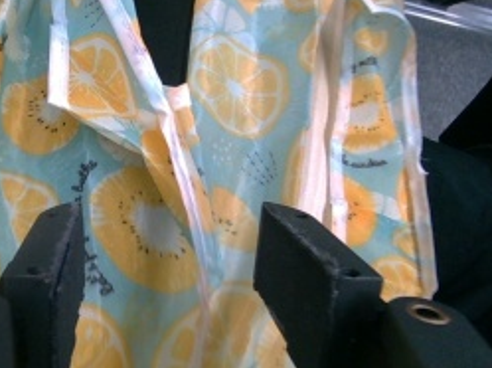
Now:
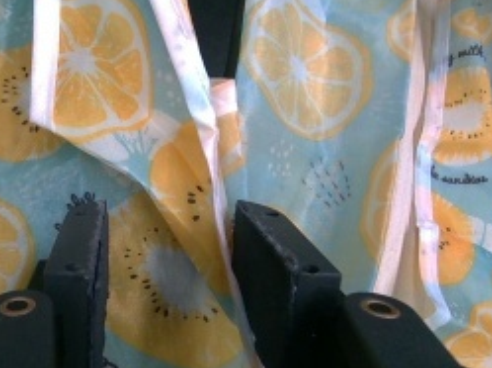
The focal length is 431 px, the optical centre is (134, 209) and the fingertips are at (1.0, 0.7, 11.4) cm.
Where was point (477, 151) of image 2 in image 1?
[377, 141]
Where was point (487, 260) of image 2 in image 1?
[387, 225]
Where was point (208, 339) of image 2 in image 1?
[177, 271]
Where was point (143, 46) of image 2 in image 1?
[123, 67]
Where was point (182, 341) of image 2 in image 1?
[158, 272]
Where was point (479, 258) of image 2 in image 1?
[380, 224]
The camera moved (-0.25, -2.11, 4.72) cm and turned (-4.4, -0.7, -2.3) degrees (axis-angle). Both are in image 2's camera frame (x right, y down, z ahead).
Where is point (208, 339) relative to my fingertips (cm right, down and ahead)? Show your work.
Match in image 1: (177, 271)
Lens distortion: small
Corrected for the turn = (177, 271) rotated by (4.4, 0.7, 2.3) degrees = (180, 239)
Parallax in y = 239 - 339 = -100 px
Pixels from centre = 239 - 209 = 30 px
Depth = (focal length * move down - pixels from centre * move ahead) / parallax = (431 * (-2.11) - 30 * 4.72) / (-100) = (-909.41 - 141.6) / (-100) = -1051.01 / (-100) = 10.5 cm
Right of the camera = (x - centre x) * depth / focal length = (208 - 134) * 10.5 / 431 = 1.8 cm
Down from the camera = (y - centre y) * depth / focal length = (339 - 209) * 10.5 / 431 = 3.2 cm
Offset = (right, down, depth) - fingertips = (1.8, 3.2, 10.5) - (1.0, 0.7, 11.4) = (0.8, 2.5, -0.9) cm
Between the fingers? no
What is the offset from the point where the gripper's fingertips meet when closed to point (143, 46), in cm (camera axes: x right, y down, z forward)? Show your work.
Match in image 1: (123, 67)
Lens distortion: small, but the point shifts too little to triangulate reliably
Estimated depth ≈ 11.3 cm
Right of the camera = (x - centre x) * depth / focal length = (143 - 134) * 11.3 / 431 = 0.2 cm
Down from the camera = (y - centre y) * depth / focal length = (46 - 209) * 11.3 / 431 = -4.3 cm
Offset = (right, down, depth) - fingertips = (0.2, -4.3, 11.3) - (1.0, 0.7, 11.4) = (-0.8, -5.0, -0.1) cm
Between the fingers? no
